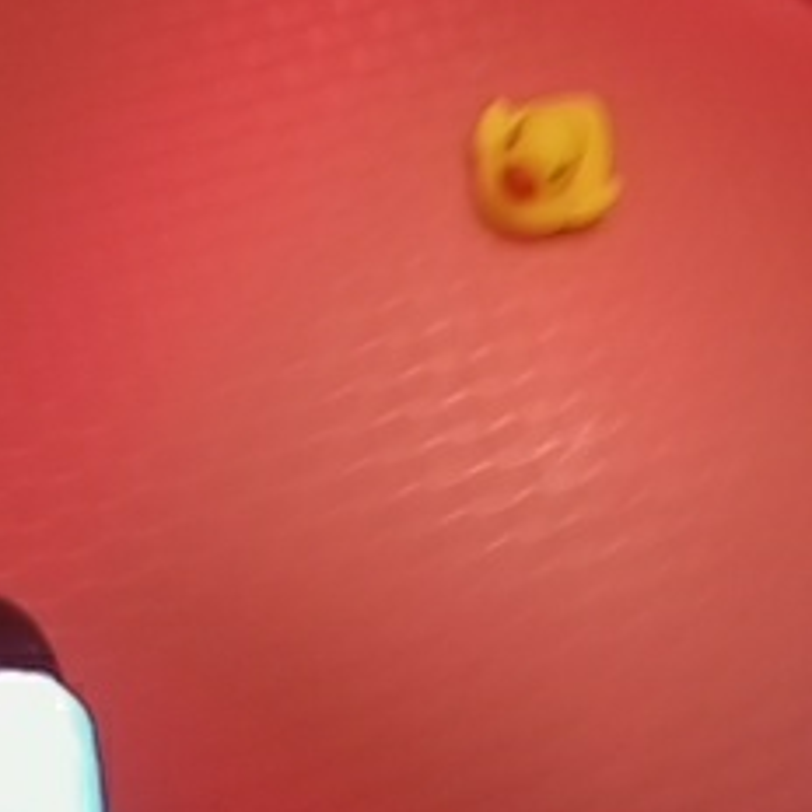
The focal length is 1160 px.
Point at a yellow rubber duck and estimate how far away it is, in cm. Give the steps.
Pixel: (544, 155)
Opposite edges: (473, 173), (609, 161)
Size in the image = √((609 - 473)² + (173 - 161)²) = 137 px
Real size ≈ 3.1 cm
Depth = focal length × real size / size in the image = 1160 × 3.1 / 137 = 26.2 cm
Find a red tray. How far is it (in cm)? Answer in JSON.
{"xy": [505, 600], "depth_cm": 24.8}
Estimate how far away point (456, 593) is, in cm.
24.7
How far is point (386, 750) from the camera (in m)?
0.237
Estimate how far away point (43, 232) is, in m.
0.261
